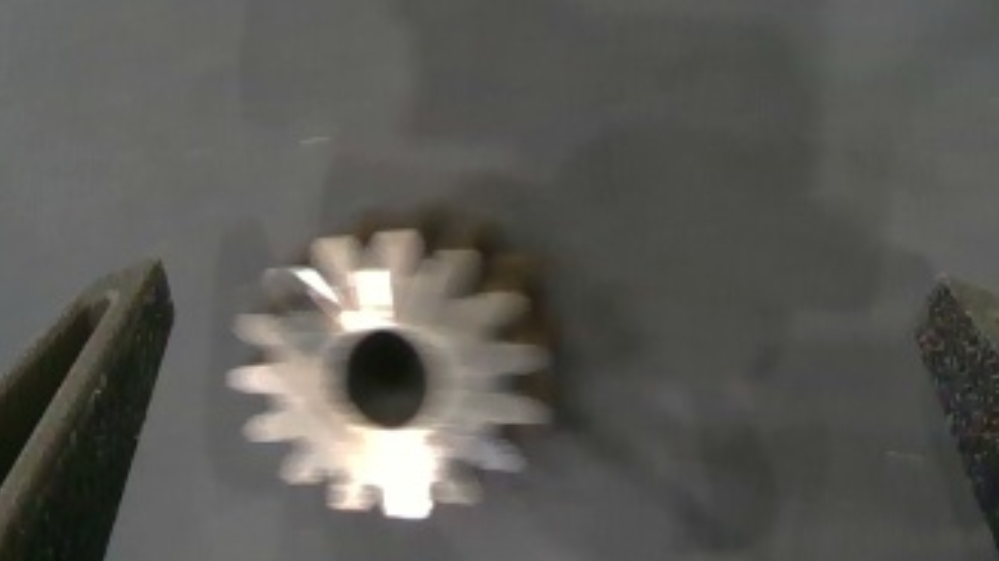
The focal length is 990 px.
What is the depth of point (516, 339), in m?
0.152
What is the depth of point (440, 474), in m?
0.148
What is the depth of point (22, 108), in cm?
15.9
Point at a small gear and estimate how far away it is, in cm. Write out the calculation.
Location: (406, 358)
Opposite edges: (229, 371), (540, 371)
Size in pixels = 540 - 229 = 311 px
True size ≈ 4.7 cm
Distance = focal length · true size / size in pixels = 990 · 4.7 / 311 = 15.0 cm
